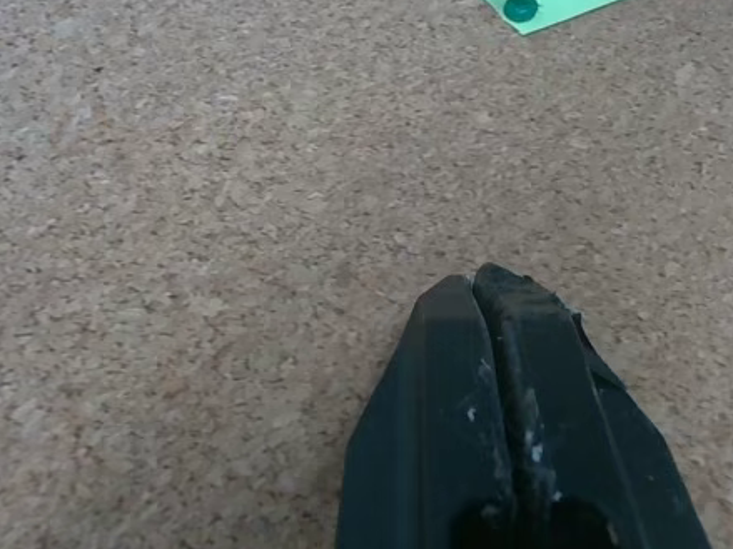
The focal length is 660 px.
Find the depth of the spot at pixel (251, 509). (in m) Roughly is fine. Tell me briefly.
0.09 metres from the camera.
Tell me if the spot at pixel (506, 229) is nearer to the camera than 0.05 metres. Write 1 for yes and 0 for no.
0
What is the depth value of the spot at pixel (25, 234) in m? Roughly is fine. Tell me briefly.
Looks like 0.11 metres.
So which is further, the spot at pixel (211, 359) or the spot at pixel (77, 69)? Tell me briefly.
The spot at pixel (77, 69) is deeper.
